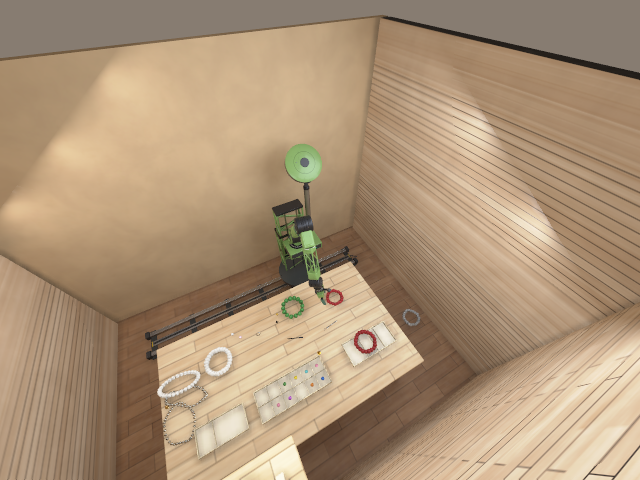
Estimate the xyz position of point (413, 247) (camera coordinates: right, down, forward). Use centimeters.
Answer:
(99.4, 8.0, 258.2)

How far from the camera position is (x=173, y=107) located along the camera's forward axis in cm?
169.6

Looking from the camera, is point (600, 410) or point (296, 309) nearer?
point (600, 410)

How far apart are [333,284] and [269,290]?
3.595ft

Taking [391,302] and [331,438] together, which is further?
[391,302]

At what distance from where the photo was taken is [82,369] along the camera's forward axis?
81.85 inches

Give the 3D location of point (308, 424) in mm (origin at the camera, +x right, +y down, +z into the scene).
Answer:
(-75, 1209, 1591)

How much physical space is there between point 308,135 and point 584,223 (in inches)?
80.75

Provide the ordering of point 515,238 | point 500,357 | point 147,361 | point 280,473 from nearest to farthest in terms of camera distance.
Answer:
point 280,473
point 515,238
point 500,357
point 147,361

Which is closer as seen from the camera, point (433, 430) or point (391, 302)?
point (433, 430)

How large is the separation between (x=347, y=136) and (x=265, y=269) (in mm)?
1935

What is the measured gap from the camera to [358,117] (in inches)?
97.12

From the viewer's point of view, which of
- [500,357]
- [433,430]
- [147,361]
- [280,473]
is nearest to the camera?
[280,473]

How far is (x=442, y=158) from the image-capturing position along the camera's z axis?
6.121 ft

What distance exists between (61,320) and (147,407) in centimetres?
108.2

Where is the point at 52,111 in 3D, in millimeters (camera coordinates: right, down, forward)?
(-1583, -760, 1437)

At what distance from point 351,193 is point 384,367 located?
2112 mm

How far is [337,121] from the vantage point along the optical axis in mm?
2384

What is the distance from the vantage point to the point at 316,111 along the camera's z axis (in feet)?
7.25

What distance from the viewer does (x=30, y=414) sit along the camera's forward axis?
1558 mm

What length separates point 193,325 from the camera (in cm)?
274.9

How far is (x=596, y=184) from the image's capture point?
1.16m

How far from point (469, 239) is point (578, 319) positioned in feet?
2.49
